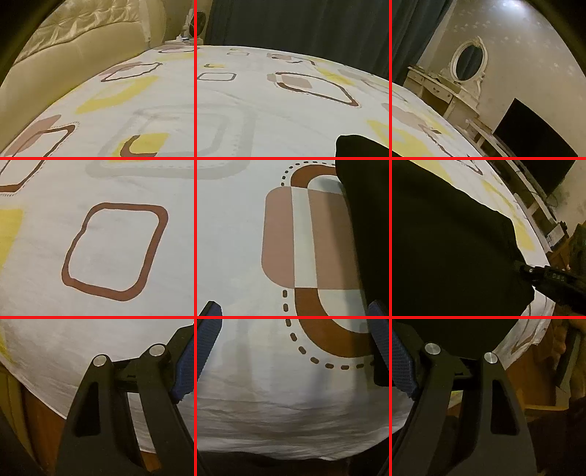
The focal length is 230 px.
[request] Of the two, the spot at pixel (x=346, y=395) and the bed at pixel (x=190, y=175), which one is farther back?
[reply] The bed at pixel (x=190, y=175)
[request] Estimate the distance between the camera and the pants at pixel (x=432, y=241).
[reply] 17.1 centimetres
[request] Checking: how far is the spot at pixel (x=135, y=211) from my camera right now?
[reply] 17.6 centimetres
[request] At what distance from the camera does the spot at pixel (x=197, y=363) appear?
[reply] 8.0 centimetres
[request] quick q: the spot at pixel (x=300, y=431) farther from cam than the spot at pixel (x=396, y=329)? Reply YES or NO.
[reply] YES
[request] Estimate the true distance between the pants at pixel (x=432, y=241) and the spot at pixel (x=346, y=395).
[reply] 14.5 centimetres
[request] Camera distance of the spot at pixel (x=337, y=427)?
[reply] 11.8 centimetres
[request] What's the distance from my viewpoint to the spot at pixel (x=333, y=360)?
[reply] 14.5 centimetres
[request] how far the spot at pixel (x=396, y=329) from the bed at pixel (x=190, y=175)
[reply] 23.5 centimetres
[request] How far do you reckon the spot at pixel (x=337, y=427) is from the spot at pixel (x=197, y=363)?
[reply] 11.3 centimetres
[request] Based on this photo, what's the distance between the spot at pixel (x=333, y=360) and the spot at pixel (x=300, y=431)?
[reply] 5.9 centimetres
